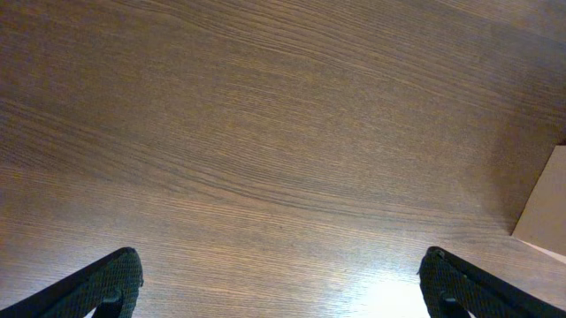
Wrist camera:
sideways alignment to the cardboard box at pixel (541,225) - right: 32 cm
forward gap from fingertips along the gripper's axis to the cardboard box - 21 cm
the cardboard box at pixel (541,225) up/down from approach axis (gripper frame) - down: 16 cm
